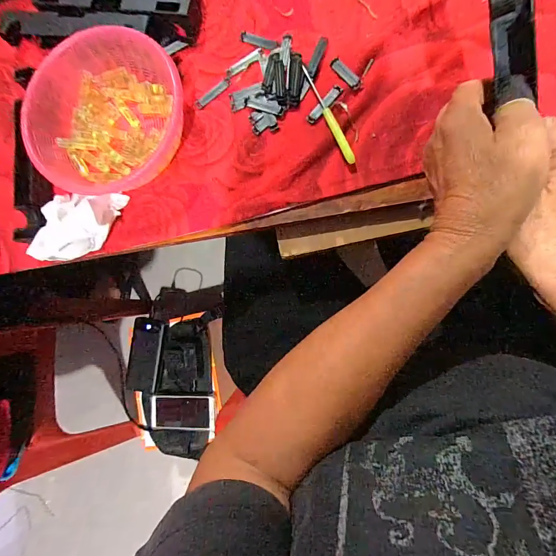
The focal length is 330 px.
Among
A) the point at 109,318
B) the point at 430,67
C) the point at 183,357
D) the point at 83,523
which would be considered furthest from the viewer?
the point at 83,523

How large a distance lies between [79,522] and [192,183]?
1.18 meters

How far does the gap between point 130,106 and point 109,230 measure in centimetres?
14.2

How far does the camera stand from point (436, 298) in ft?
0.69

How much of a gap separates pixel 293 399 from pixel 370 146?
25.8 cm

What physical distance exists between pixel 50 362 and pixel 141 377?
0.18 meters

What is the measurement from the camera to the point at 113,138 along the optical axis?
37.3 cm

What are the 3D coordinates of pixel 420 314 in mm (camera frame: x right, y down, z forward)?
(90, 23, 211)

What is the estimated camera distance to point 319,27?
13.92 inches

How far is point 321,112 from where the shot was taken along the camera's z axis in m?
0.34

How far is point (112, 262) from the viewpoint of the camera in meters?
0.82

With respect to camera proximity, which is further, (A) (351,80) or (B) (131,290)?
(B) (131,290)

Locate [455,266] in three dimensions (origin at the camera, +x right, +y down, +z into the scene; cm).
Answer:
(10.8, -0.7, 20.5)

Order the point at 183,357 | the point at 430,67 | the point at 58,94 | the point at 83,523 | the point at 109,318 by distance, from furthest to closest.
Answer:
the point at 83,523 > the point at 109,318 > the point at 183,357 > the point at 58,94 > the point at 430,67

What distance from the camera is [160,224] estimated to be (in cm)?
36.2

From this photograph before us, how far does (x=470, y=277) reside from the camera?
0.676 ft

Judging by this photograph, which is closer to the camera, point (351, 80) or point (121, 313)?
point (351, 80)

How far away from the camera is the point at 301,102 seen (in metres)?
0.35

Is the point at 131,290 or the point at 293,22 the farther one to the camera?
the point at 131,290

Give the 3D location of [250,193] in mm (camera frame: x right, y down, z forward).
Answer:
(-29, -89, 351)

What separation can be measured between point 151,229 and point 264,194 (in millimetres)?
129

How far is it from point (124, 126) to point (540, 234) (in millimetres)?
404

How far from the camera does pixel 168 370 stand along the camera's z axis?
2.316 ft
